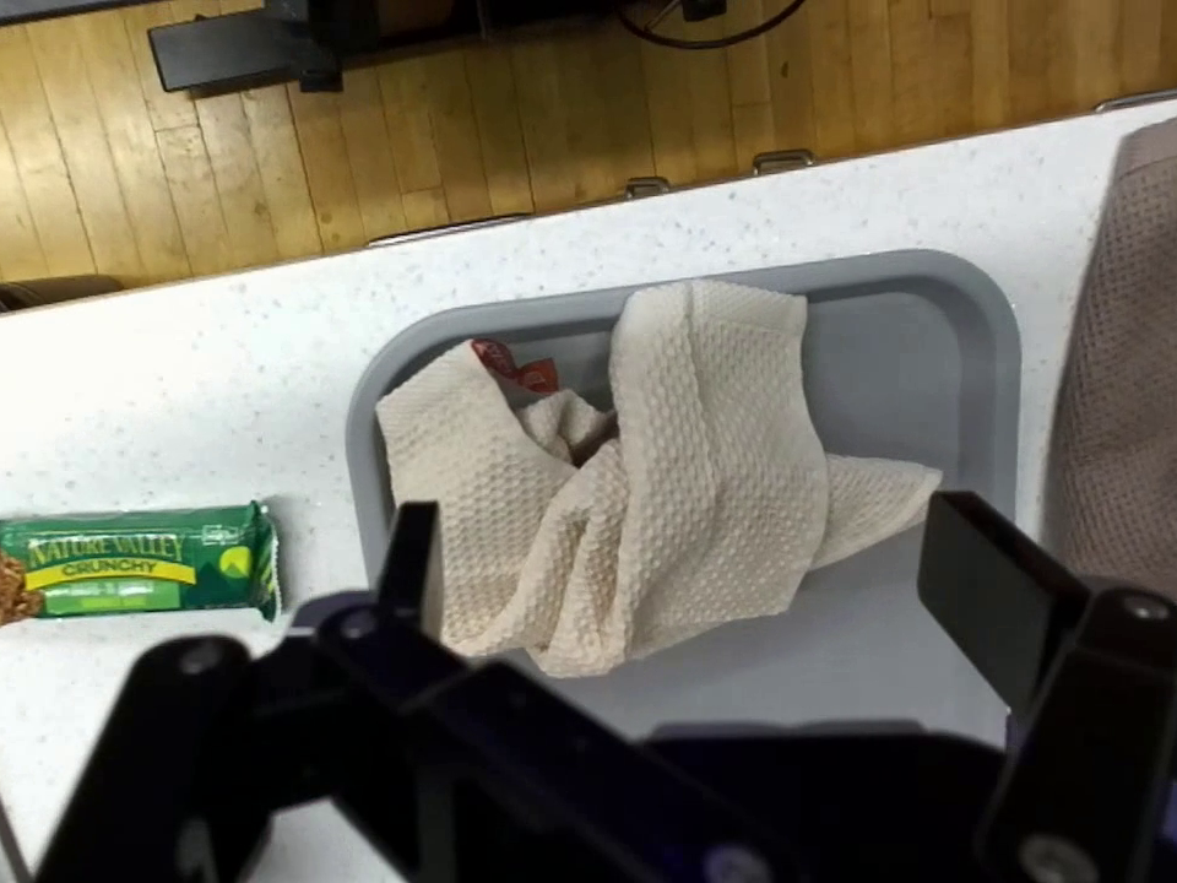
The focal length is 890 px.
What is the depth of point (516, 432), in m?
0.337
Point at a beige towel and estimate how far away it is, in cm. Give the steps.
Position in the image: (612, 556)
Opposite edges: (614, 331), (714, 625)
Size in pixels = √((714 - 614)² + (625 - 331)²) = 311 px
Physical size ≈ 13.2 cm
Depth = focal length · physical size / size in pixels = 890 · 13.2 / 311 = 37.8 cm
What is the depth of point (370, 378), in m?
0.368
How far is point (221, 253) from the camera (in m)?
1.212
